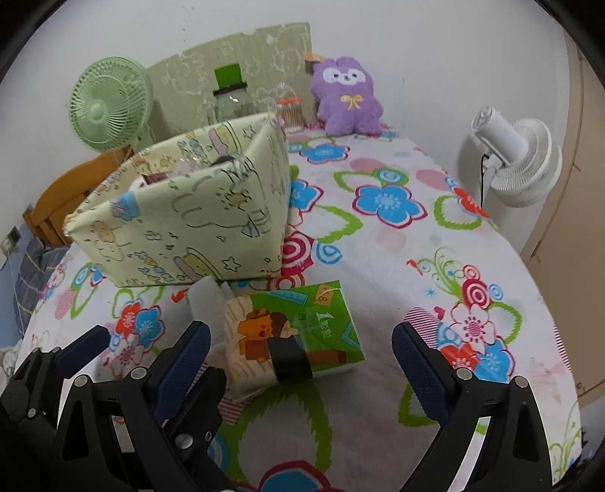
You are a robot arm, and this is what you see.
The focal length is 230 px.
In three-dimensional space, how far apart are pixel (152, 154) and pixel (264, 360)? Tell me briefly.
Roughly 281 millimeters in a straight line.
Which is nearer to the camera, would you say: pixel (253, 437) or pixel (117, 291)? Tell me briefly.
That's pixel (253, 437).
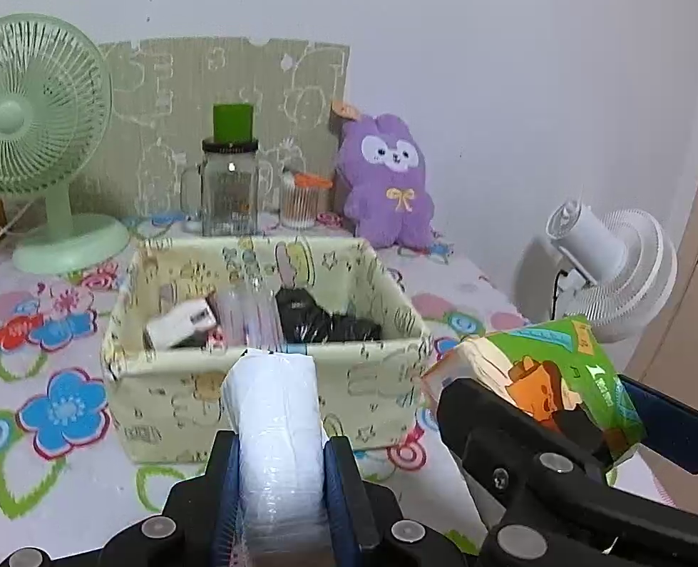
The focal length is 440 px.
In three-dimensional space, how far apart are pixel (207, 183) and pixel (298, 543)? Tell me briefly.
Roughly 492 millimeters in a straight line.
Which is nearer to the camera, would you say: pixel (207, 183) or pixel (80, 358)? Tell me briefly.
That's pixel (80, 358).
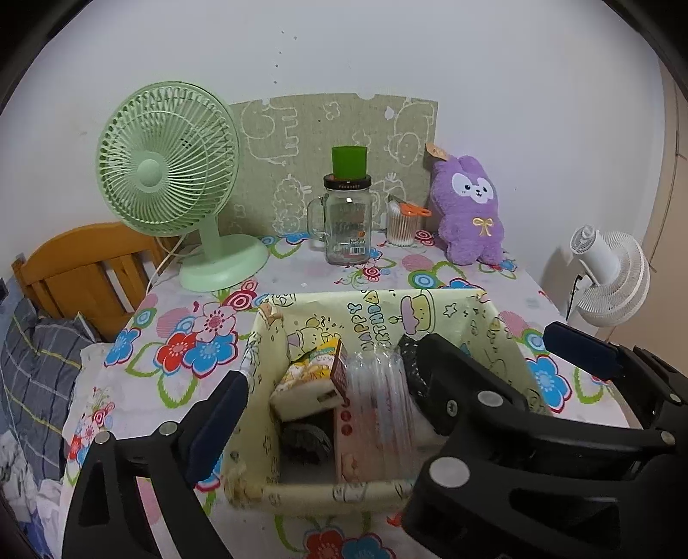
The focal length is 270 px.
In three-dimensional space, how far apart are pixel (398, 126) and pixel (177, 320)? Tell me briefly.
Roughly 503 millimeters in a straight line.
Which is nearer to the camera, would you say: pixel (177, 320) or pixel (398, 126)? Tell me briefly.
That's pixel (177, 320).
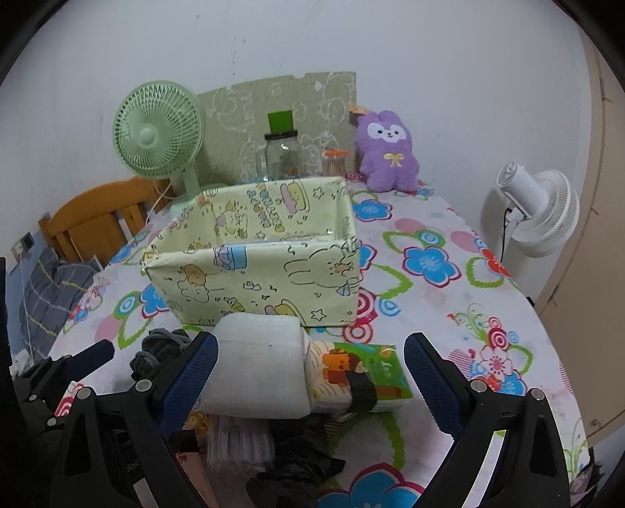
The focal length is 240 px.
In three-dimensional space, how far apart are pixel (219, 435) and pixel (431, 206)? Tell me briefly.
Roughly 480 millimeters in a straight line.
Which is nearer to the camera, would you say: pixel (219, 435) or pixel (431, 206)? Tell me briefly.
That's pixel (219, 435).
